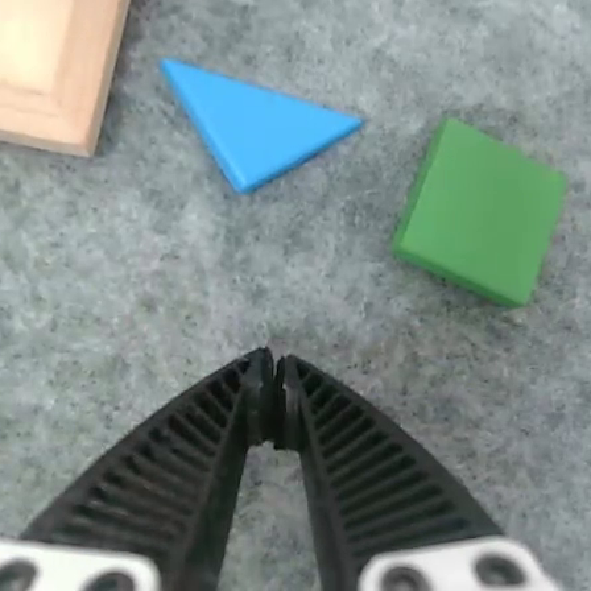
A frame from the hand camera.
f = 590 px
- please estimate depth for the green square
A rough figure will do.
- Approximately 6 inches.
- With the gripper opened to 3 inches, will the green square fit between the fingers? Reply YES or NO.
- YES.
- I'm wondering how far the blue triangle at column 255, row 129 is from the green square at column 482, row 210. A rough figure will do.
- Approximately 2 inches.
